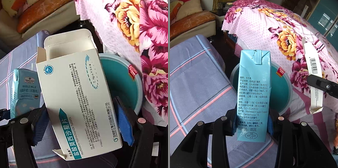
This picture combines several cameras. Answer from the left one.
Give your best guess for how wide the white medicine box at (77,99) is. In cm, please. 6.1
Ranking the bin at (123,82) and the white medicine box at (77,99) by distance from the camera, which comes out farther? bin
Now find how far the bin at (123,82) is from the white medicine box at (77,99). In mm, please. 302
